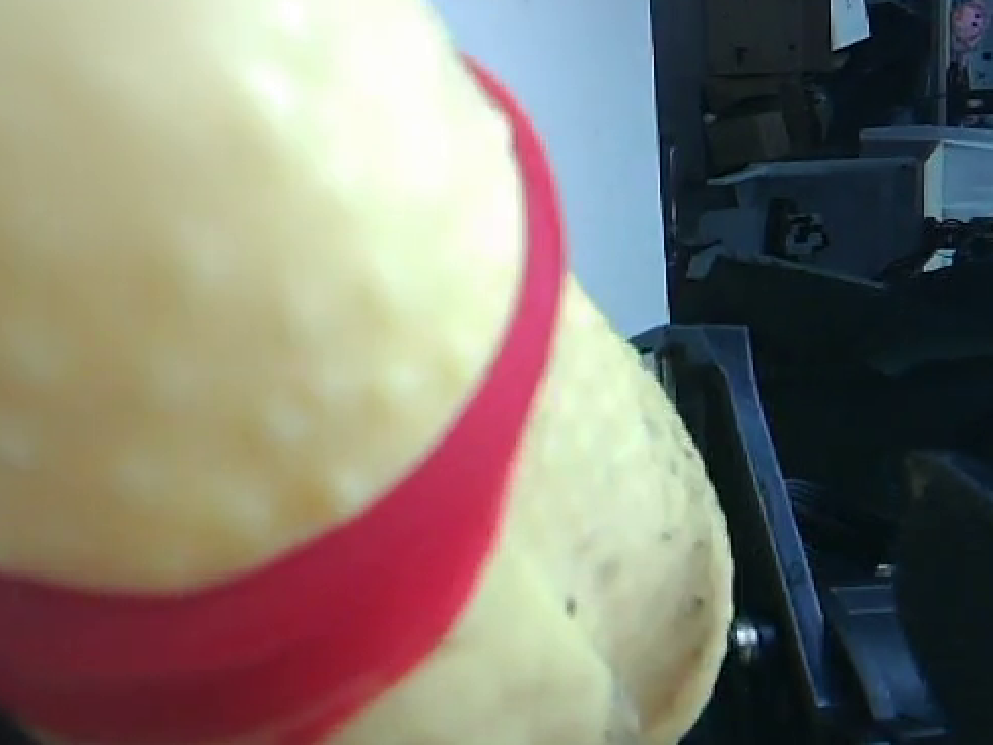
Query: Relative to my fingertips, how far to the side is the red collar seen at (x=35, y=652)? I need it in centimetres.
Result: left by 3.7 cm
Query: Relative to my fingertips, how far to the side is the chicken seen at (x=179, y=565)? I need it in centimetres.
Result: left by 2.6 cm
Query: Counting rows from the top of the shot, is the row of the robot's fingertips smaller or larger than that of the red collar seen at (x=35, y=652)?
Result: smaller
